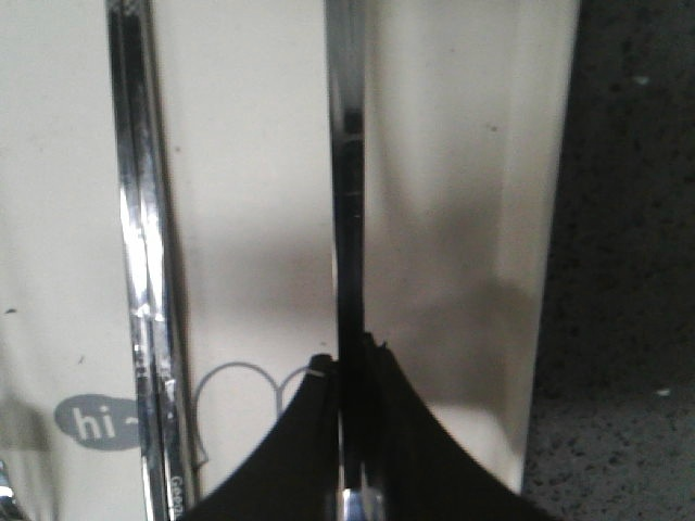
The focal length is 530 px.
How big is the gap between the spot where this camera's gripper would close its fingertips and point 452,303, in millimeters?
34

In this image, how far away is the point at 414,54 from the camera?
0.118m

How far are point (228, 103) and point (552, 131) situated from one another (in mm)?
74

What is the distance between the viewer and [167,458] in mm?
151

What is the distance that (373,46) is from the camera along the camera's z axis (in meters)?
0.119

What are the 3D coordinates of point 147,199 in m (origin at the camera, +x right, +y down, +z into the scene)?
(-0.049, -0.012, 0.134)

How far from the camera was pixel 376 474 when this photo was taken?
9.6 centimetres

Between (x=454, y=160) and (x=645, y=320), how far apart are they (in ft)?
0.197

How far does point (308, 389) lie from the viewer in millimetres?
96

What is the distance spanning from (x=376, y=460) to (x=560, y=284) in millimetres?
65

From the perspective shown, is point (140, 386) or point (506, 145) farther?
point (140, 386)

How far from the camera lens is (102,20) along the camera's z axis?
0.125 m

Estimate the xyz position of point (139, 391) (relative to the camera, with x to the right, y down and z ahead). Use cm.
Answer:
(-5.6, 3.9, 14.7)

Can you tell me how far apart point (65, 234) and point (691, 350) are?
0.158 m

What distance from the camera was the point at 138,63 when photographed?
4.89 inches

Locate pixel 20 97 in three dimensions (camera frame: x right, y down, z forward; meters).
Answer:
(-0.079, -0.037, 0.132)

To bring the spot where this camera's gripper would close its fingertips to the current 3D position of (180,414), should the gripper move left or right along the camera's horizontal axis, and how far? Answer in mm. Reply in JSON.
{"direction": "left", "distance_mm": 48}

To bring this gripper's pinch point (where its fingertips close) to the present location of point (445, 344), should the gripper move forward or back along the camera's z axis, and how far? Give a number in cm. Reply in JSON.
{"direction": "forward", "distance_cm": 1.9}

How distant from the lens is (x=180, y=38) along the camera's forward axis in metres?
0.124

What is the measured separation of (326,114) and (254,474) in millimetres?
81

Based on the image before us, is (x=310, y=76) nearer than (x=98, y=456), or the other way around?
(x=310, y=76)

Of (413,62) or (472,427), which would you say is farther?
(472,427)

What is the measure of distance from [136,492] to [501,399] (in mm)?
109

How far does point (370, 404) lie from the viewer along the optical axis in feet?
0.322

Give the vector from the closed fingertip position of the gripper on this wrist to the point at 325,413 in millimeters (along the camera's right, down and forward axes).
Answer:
(-6, -5, -28)
